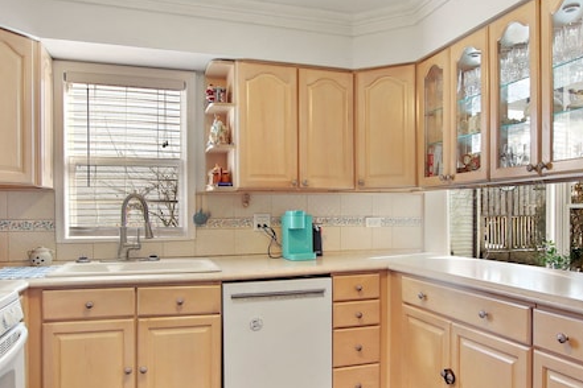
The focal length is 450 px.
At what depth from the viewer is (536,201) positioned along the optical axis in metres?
4.23

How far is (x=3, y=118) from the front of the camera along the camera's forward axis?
231 cm

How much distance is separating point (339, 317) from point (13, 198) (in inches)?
77.9

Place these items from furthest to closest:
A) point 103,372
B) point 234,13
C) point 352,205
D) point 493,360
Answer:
point 352,205, point 234,13, point 103,372, point 493,360

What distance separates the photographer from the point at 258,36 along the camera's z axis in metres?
2.77

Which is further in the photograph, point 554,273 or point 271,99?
point 271,99

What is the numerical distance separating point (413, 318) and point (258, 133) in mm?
1374

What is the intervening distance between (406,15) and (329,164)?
1049mm

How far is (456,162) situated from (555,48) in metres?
0.78

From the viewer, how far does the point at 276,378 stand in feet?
7.71

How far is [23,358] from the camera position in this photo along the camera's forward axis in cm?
180

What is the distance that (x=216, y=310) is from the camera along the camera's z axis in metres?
2.30

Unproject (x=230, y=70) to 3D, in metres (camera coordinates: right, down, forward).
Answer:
(-0.37, -0.75, 2.80)

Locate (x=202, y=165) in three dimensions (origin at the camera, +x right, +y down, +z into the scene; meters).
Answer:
(-0.57, -0.18, 2.99)

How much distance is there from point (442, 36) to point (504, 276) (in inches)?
56.8

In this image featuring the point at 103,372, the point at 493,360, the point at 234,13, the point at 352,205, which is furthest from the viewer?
the point at 352,205

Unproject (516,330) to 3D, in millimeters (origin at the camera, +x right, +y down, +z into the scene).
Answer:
(842, 513, 1652)

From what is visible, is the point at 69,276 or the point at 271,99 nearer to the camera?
the point at 69,276

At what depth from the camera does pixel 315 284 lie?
2.43 meters

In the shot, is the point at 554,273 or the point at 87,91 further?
the point at 87,91

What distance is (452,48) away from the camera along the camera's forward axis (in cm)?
255

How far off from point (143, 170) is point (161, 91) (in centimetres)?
53

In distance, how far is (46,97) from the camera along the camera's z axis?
2.60 meters
